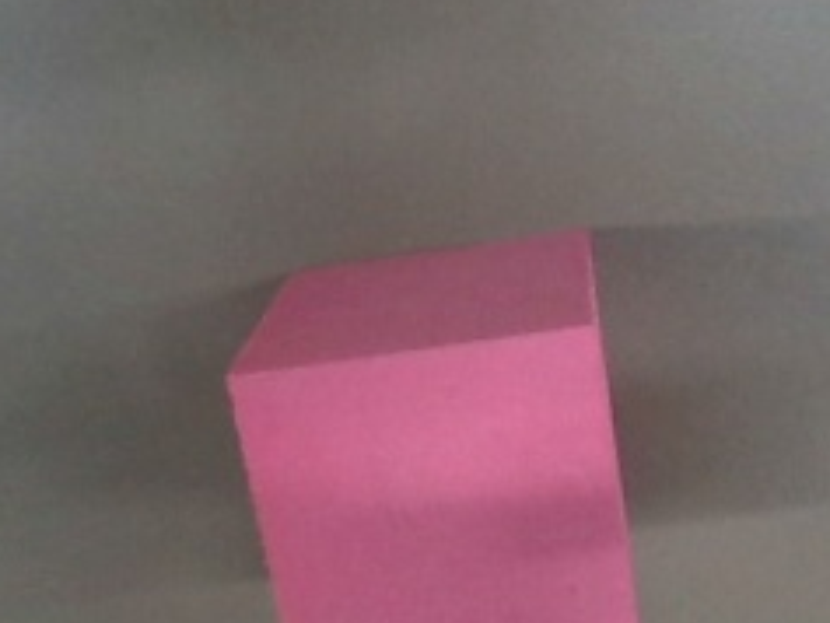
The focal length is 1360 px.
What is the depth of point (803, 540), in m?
0.278
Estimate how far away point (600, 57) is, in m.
0.251
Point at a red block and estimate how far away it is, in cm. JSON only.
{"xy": [429, 467], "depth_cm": 20.4}
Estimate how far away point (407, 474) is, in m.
0.205
